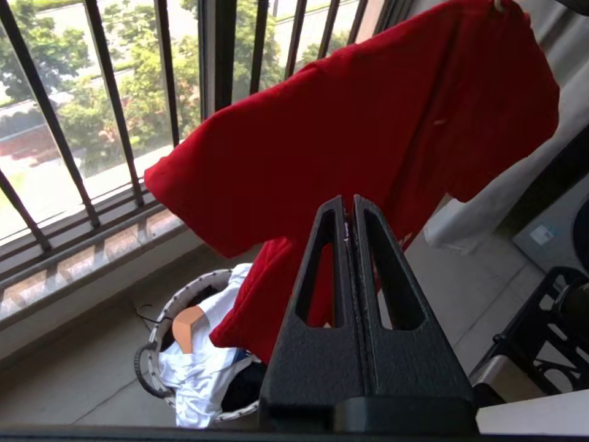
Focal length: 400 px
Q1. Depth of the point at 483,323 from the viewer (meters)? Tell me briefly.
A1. Along the camera's viewing axis, the point at 483,323 is 1.55 meters out.

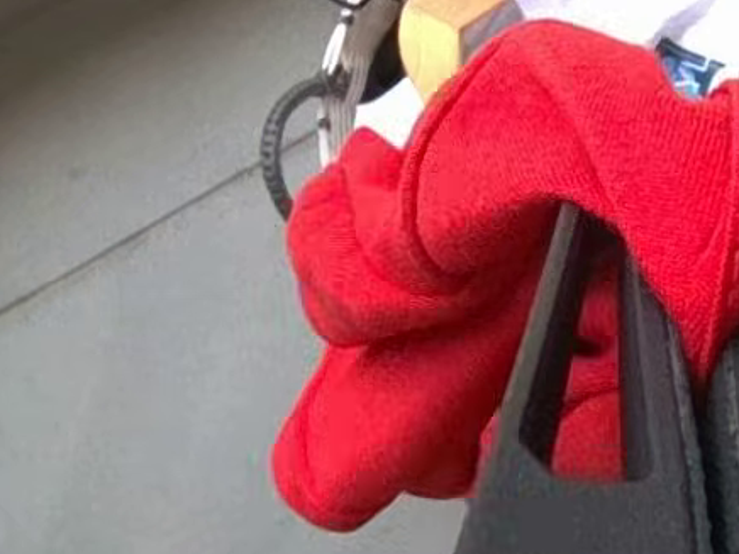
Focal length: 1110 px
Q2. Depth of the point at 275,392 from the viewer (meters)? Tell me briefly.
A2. Along the camera's viewing axis, the point at 275,392 is 1.24 meters out.

